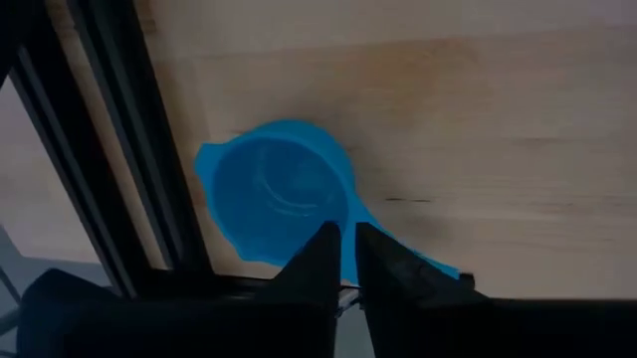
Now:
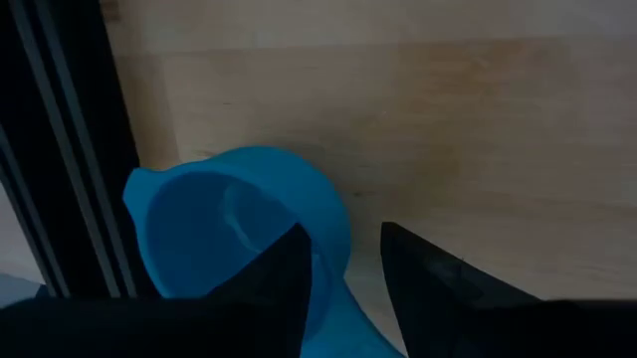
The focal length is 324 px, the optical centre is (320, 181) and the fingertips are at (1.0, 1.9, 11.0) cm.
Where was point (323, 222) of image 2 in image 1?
[341, 164]
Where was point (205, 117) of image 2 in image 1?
[231, 104]
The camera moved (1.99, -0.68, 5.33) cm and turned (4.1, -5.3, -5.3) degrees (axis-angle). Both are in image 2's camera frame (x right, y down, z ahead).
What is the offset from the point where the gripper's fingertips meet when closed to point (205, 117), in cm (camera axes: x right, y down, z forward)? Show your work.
Match in image 1: (231, 104)
Lens distortion: small
Without the rotation = (231, 104) rotated by (-4.1, 5.3, 5.3) degrees = (270, 123)
Shift in x = 270 - 205 = 65 px
Pixels from centre = 270 - 320 = -50 px
Depth = (focal length * move right - pixels from centre * move ahead) / shift = (324 * 1.99 - (-50) * 5.33) / 65 = (644.76 - (-266.5)) / 65 = 911.26 / 65 = 14.0 cm
Right of the camera = (x - centre x) * depth / focal length = (205 - 320) * 14.0 / 324 = -5.0 cm
Down from the camera = (y - centre y) * depth / focal length = (117 - 181) * 14.0 / 324 = -2.8 cm
Offset = (right, down, depth) - fingertips = (-5.0, -2.8, 14.0) - (1.0, 1.9, 11.0) = (-6.0, -4.7, 3.0) cm
Between the fingers? no
